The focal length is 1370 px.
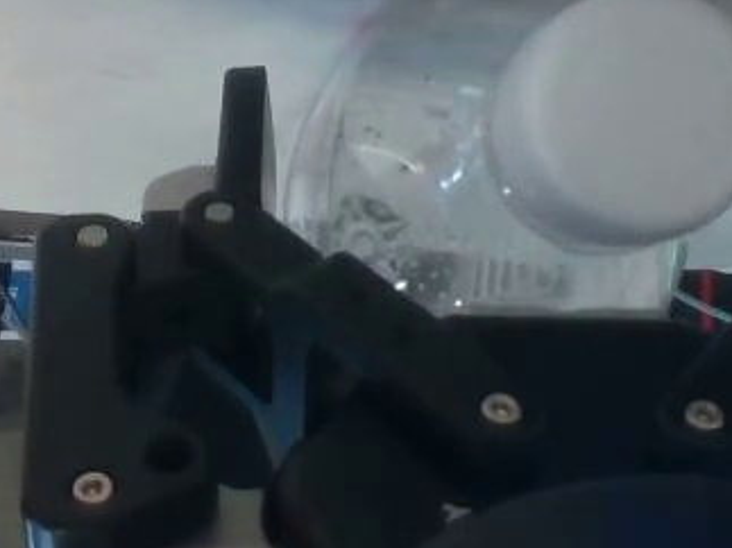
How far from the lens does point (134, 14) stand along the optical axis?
0.266 metres

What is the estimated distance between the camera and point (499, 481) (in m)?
0.134

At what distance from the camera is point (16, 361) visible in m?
1.582

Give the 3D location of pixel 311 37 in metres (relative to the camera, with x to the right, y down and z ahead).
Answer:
(-0.011, -0.048, 0.281)

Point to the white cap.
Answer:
[633, 114]

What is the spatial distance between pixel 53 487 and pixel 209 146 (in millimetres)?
299

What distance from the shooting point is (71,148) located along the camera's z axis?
440 millimetres

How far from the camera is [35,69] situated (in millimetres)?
318

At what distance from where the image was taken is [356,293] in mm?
152

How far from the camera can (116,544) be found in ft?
0.447

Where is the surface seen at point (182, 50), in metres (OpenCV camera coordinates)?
(-0.039, -0.048, 0.296)

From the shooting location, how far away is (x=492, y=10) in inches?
10.01

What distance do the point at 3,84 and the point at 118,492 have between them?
0.221m
